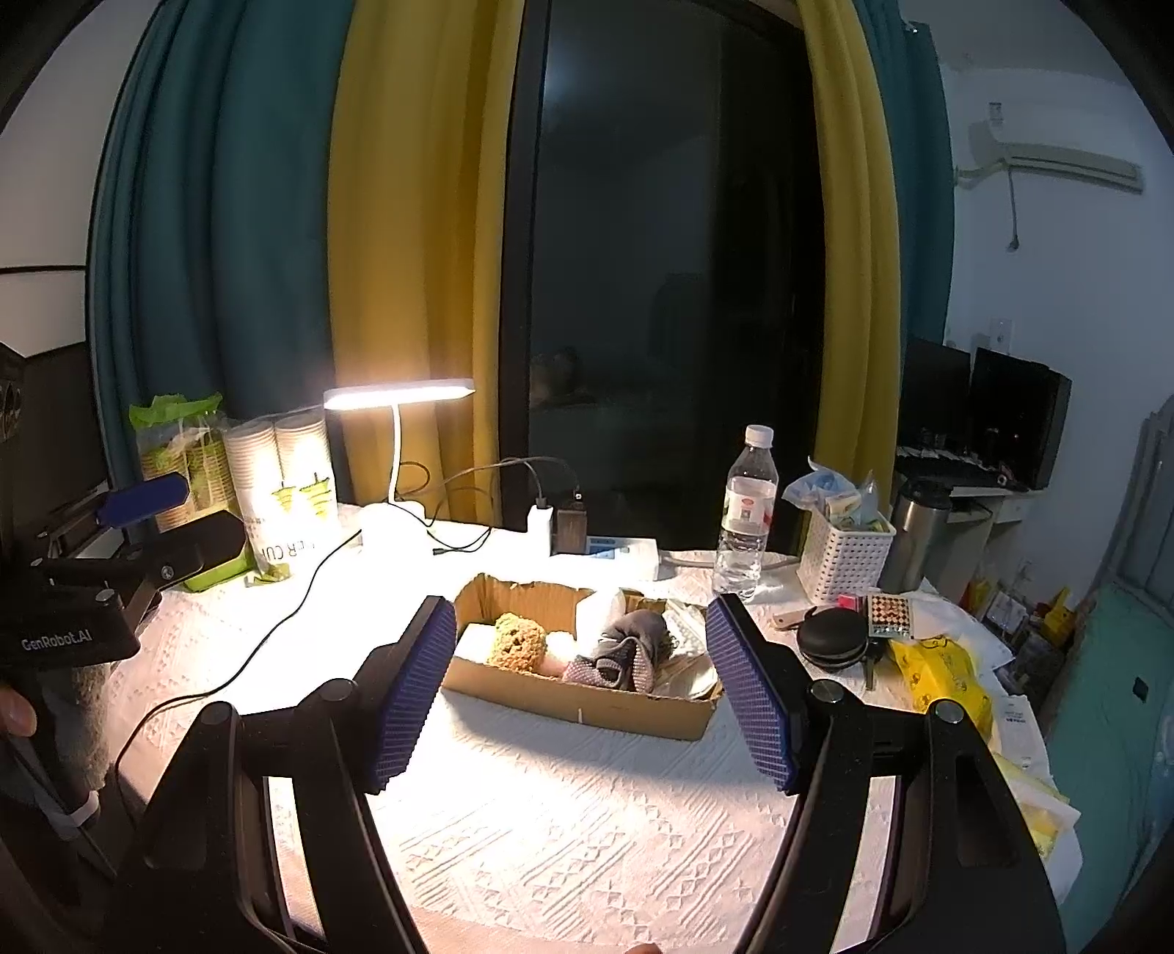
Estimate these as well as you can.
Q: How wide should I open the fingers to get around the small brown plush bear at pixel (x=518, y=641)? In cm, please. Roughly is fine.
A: 5 cm
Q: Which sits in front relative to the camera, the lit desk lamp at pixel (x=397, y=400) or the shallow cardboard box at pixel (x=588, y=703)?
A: The shallow cardboard box
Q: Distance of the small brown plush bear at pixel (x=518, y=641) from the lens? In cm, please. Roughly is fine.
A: 39 cm
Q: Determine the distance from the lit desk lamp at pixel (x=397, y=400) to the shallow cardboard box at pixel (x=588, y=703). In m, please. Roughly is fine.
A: 0.34 m
